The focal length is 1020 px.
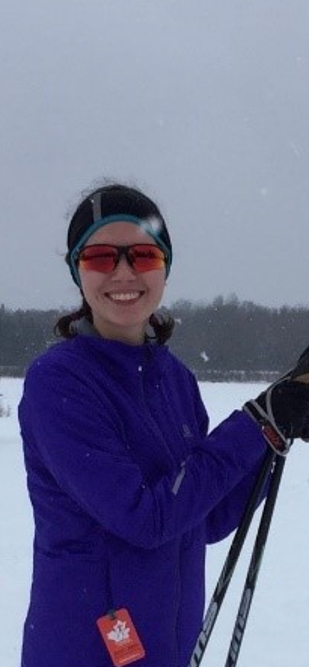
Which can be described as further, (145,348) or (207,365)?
(207,365)

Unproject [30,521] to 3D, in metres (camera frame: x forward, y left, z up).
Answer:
(12.34, 1.53, -2.31)

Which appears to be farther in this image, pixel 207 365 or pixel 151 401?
pixel 207 365

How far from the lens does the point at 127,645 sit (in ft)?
6.76

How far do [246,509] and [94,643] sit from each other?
56cm

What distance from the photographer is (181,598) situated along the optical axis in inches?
89.4

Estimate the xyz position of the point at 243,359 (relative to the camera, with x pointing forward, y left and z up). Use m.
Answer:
(67.04, -5.78, -1.71)

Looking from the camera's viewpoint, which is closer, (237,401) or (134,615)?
(134,615)

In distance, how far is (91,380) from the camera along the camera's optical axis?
2.22 meters

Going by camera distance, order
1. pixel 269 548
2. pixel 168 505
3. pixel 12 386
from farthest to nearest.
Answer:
pixel 12 386 > pixel 269 548 > pixel 168 505

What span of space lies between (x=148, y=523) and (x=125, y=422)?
0.29 meters

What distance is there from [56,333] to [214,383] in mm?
52545

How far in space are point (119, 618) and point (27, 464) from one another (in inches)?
16.4

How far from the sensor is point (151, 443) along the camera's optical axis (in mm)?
2226

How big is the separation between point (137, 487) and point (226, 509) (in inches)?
21.7

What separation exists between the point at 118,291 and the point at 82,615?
0.73 m

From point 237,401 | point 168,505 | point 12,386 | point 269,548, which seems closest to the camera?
point 168,505

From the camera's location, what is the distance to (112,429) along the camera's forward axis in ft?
7.10

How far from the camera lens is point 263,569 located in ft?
33.6

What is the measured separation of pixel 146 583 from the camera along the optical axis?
2130 mm

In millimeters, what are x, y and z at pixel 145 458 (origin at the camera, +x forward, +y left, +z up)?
(2208, 19, -271)

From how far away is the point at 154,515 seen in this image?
6.66ft

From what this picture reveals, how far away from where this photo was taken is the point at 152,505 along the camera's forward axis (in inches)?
79.8
